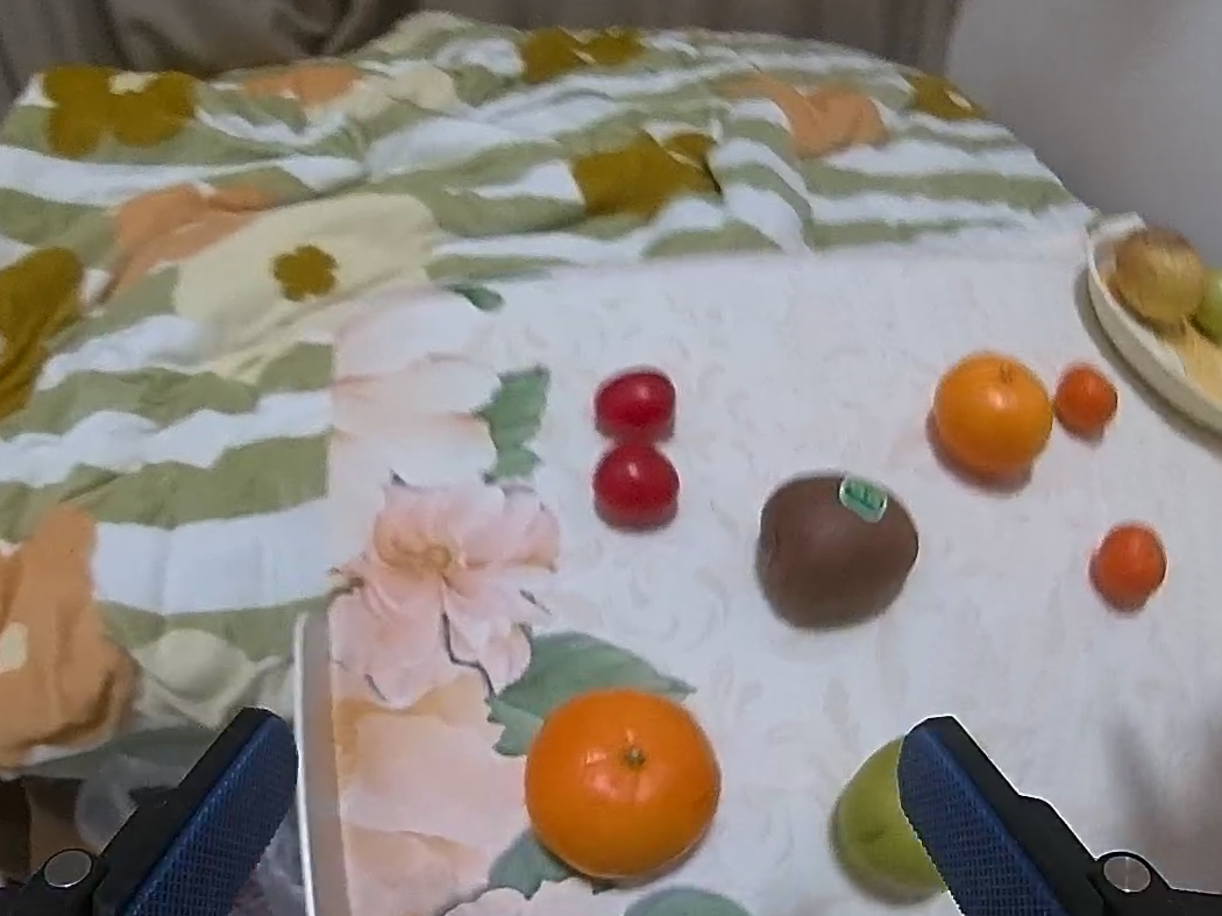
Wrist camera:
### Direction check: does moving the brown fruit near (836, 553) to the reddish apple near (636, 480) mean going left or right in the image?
left

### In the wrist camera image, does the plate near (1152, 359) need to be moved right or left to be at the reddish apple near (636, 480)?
left

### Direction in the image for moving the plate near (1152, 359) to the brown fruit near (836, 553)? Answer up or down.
down

